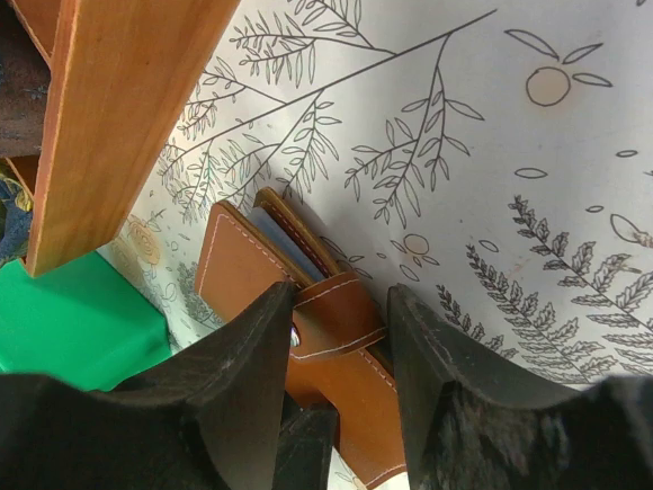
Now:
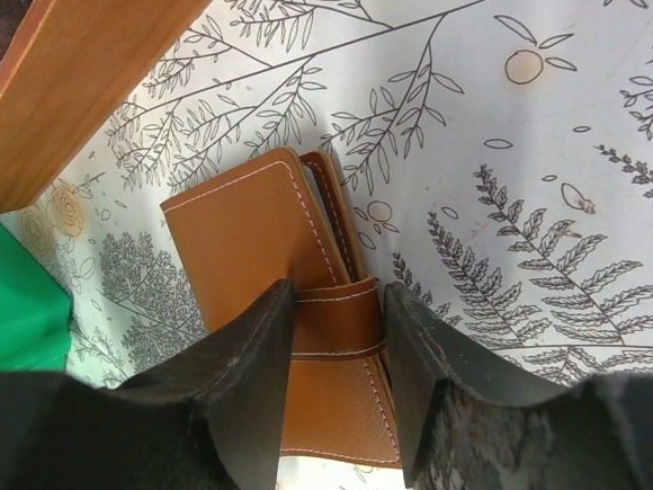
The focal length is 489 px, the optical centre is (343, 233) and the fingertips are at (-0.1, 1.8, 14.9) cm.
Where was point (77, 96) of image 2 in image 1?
[118, 154]
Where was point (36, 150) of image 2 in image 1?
[101, 201]
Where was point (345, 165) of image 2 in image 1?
[374, 198]
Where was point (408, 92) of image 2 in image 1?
[424, 122]
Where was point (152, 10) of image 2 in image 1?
[161, 70]
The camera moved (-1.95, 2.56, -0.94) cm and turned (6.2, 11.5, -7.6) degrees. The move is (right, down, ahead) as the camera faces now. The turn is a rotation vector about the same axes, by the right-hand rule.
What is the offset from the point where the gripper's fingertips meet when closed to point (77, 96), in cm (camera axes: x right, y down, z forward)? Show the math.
Match in image 1: (118, 154)
Lens distortion: small
With the camera's turn undone = (118, 154) rotated by (-6.2, -11.5, 7.6) degrees = (1, 162)
Parallax in x = 1 - 77 = -76 px
Pixels from centre = 1 - 343 = -342 px
Depth = (focal length * move right - pixels from centre * move ahead) / parallax = (489 * (-1.95) - (-342) * (-0.94)) / (-76) = (-953.55 - 321.48) / (-76) = -1275.03 / (-76) = 16.8 cm
Right of the camera: about -9.3 cm
Down from the camera: about -4.8 cm
From the fingertips = (right, down, depth) - fingertips = (-9.3, -4.8, 16.8) - (-0.1, 1.8, 14.9) = (-9.2, -6.6, 1.9) cm
Between the fingers? no
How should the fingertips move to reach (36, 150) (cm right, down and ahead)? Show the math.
Match in image 1: (101, 201)
Lens distortion: small
With the camera's turn undone = (101, 201) rotated by (-6.2, -11.5, 7.6) degrees = (-31, 210)
Parallax in x = -31 - 36 = -67 px
Pixels from centre = -31 - 343 = -374 px
Depth = (focal length * move right - pixels from centre * move ahead) / parallax = (489 * (-1.95) - (-374) * (-0.94)) / (-67) = (-953.55 - 351.56) / (-67) = -1305.11 / (-67) = 19.5 cm
Right of the camera: about -12.4 cm
Down from the camera: about -3.4 cm
From the fingertips = (right, down, depth) - fingertips = (-12.4, -3.4, 19.5) - (-0.1, 1.8, 14.9) = (-12.3, -5.2, 4.6) cm
Between the fingers? no
